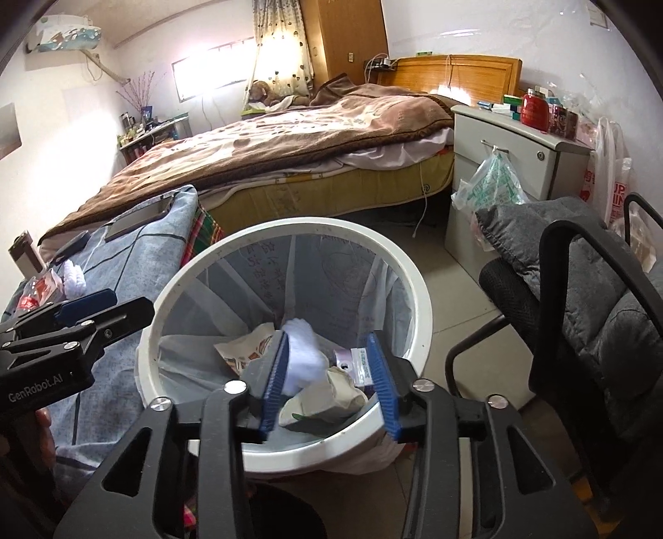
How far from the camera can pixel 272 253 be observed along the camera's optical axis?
0.285m

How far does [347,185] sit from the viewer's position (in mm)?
749

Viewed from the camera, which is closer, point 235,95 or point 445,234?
point 445,234

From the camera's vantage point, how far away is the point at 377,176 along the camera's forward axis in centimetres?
74.1

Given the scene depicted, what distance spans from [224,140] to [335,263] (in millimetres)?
1240

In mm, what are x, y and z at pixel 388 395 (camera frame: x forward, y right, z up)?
(77, 21, -40)

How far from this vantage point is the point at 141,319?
12.0 cm

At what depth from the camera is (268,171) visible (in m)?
0.710

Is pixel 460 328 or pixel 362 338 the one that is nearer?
pixel 362 338

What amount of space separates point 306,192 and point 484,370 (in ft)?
2.439

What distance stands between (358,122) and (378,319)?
1062mm

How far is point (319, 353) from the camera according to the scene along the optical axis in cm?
25.6

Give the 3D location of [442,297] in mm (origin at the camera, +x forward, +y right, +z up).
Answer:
(794, 395, -72)

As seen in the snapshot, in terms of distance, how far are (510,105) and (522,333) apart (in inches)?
24.13

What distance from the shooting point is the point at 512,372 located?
55.9 cm

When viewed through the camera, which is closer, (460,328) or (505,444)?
(505,444)

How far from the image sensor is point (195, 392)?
7.27 inches
